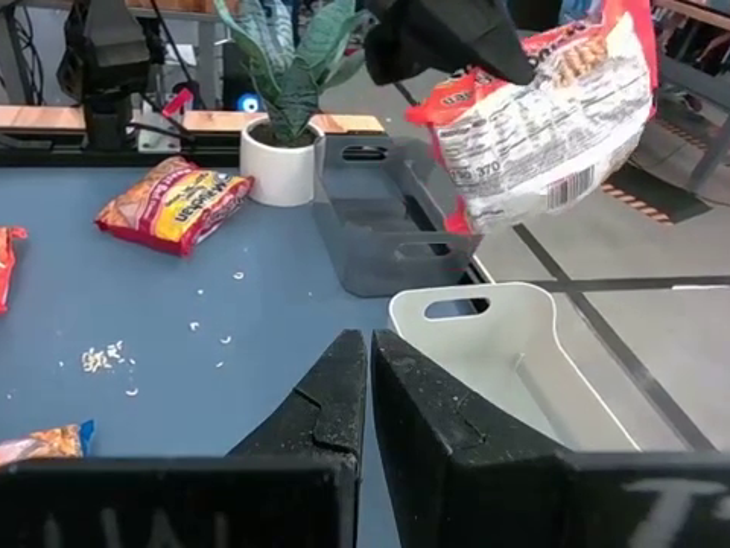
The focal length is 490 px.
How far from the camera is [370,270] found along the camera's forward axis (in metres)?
0.463

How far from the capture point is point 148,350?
1.259 ft

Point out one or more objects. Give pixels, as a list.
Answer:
- clear bin (516,366)
- grey bin (387,229)

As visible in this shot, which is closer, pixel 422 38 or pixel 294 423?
pixel 294 423

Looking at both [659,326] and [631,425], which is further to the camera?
[659,326]

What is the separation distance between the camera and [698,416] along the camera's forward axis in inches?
61.90

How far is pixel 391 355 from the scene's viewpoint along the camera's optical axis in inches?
3.62

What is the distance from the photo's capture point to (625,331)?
1.831 m

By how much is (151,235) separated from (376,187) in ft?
0.981

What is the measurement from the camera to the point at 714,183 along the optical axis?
301.3cm

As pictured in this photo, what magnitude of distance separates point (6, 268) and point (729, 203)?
337.5cm

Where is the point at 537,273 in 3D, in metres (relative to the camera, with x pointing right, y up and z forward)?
(0.681, 0.003, 2.025)

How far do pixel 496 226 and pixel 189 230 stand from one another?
295mm

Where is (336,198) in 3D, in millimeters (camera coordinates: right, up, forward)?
(-36, 93, 617)

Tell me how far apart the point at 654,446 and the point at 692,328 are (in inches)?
26.60

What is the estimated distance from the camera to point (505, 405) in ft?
1.329

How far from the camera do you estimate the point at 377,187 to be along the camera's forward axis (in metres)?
0.658

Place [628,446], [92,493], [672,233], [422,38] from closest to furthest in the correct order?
1. [92,493]
2. [422,38]
3. [628,446]
4. [672,233]
